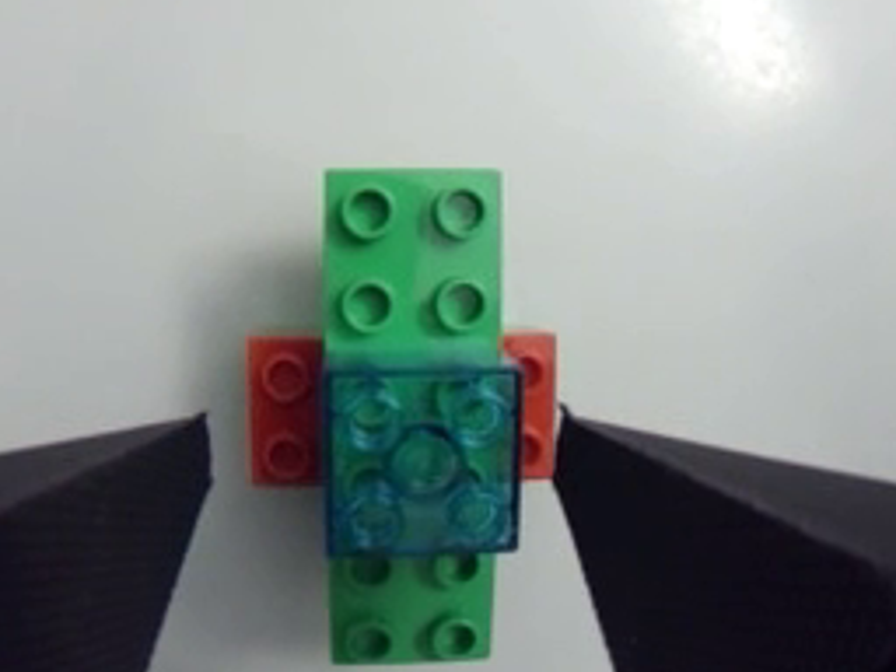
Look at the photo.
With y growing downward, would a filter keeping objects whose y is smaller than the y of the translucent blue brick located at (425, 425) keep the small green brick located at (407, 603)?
no
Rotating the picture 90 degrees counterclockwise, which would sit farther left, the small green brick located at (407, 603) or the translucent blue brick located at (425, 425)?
the translucent blue brick
